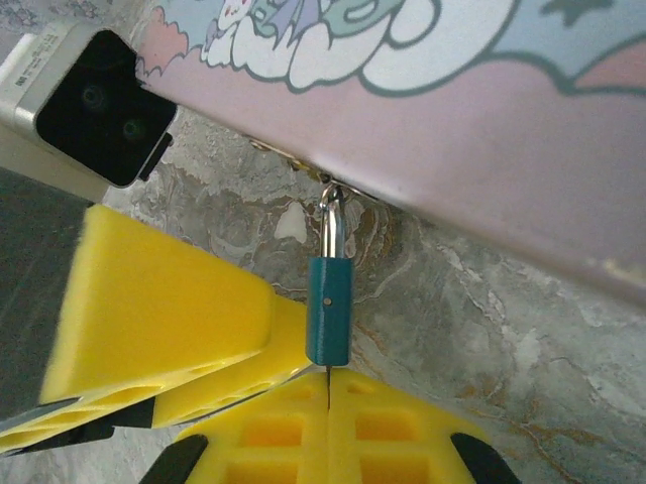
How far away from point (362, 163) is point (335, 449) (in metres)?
0.044

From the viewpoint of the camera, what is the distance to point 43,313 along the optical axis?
66 mm

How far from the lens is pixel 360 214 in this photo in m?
0.146

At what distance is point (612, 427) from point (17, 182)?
13.1 centimetres

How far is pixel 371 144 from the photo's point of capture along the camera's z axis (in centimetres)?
6.1

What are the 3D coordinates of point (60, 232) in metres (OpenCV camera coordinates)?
(-0.048, -0.002, 0.071)

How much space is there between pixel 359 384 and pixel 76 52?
12.9 centimetres

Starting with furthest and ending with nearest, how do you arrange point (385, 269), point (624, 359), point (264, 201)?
point (264, 201)
point (385, 269)
point (624, 359)

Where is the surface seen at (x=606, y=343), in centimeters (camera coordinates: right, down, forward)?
(6.3, 2.3, 8.7)

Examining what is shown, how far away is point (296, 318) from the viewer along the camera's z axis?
12.3 centimetres

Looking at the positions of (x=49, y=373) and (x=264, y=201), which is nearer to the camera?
(x=49, y=373)

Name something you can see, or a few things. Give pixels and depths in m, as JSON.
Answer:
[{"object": "key", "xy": [327, 372], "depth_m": 0.089}]

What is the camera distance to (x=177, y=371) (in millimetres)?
72

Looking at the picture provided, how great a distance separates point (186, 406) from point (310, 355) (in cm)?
6.0

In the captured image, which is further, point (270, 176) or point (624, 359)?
point (270, 176)

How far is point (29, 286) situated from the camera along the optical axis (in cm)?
6.8

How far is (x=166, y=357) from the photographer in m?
0.070

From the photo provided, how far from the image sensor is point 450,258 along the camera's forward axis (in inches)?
4.63
